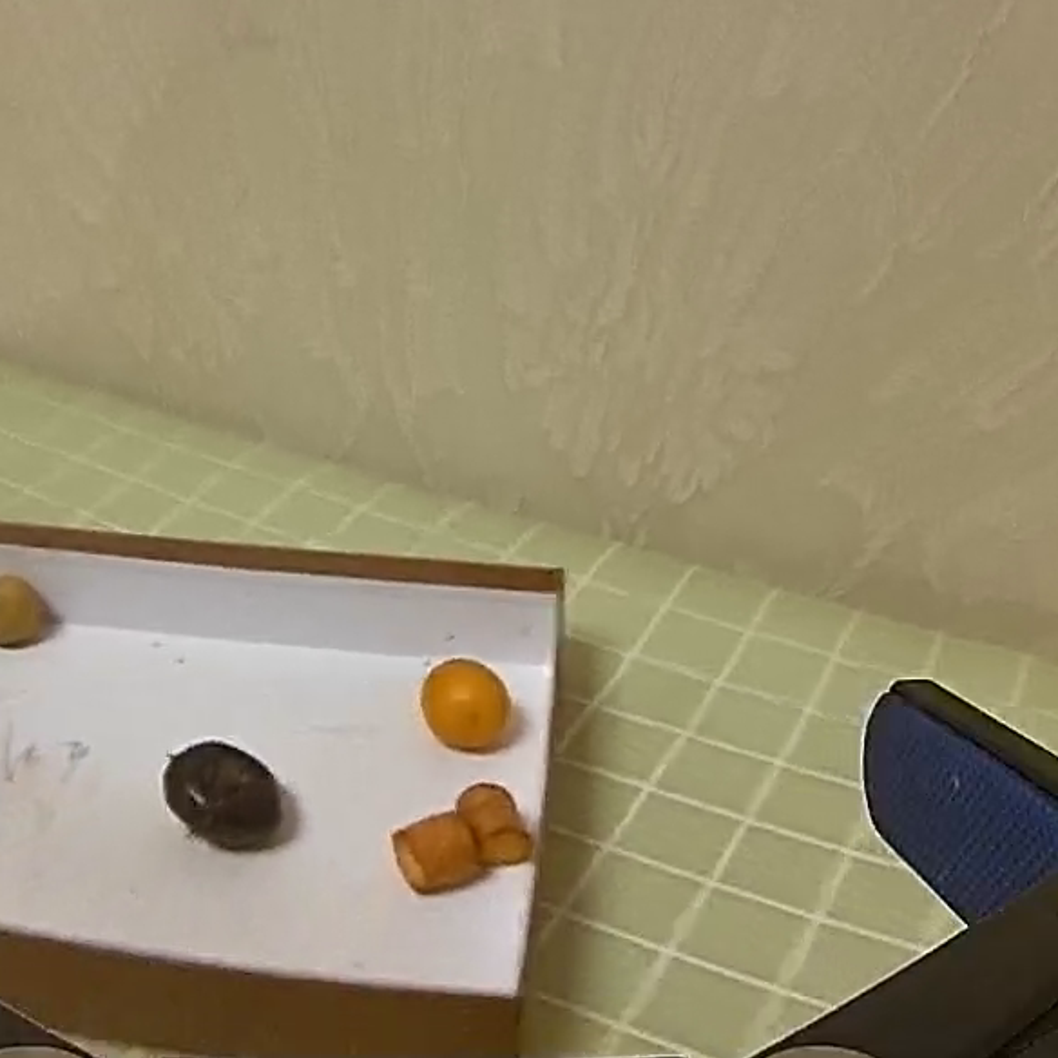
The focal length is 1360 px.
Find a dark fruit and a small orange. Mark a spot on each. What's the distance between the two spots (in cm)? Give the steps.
Dark fruit: pixel (220, 792), depth ≈ 43.2 cm
Small orange: pixel (471, 711), depth ≈ 47.7 cm
Offset across the image ≈ 8.7 cm
Depth offset = 47.7 - 43.2 = 4.5 cm
Straight-line distance = sqrt(offset across the image^2 + depth offset^2) = sqrt(8.7^2 + 4.5^2) = 9.8 cm
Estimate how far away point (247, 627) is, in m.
0.543
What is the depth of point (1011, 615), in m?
0.547
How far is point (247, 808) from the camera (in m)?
0.432
